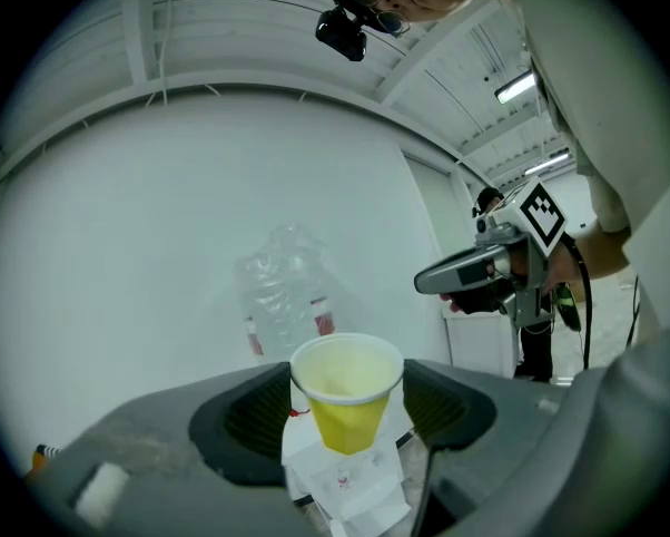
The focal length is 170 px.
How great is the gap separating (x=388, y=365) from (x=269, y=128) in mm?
1320

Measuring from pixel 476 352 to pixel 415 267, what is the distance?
80.4 cm

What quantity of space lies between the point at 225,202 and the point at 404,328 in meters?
1.180

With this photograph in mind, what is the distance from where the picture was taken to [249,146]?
0.793 metres

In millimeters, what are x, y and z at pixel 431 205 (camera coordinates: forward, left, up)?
(1677, -1081, 723)

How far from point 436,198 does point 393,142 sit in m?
0.871

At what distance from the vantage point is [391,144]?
1402 mm

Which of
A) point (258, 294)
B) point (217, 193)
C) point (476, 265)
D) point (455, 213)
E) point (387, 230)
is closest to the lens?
point (476, 265)

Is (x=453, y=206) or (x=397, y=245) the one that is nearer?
(x=397, y=245)

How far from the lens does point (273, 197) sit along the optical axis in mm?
789

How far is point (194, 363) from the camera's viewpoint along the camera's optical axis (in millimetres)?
491

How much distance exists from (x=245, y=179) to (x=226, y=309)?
62.7 centimetres

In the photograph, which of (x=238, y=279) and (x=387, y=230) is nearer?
(x=238, y=279)

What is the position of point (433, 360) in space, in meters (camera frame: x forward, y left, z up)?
(0.986, -0.697, -0.651)

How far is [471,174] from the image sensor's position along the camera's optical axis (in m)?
2.443

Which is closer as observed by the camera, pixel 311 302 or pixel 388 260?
pixel 311 302

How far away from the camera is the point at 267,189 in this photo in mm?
785

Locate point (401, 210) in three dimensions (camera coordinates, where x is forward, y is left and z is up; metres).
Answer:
(1.177, -0.495, 0.445)

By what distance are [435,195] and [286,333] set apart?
7.402 ft

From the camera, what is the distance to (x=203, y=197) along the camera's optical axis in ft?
2.107

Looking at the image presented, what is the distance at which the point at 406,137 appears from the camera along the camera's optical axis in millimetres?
1621

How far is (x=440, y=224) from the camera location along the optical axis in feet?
5.443

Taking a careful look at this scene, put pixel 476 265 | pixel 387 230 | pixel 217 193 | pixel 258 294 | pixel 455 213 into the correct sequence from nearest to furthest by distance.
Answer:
pixel 476 265 → pixel 258 294 → pixel 217 193 → pixel 387 230 → pixel 455 213
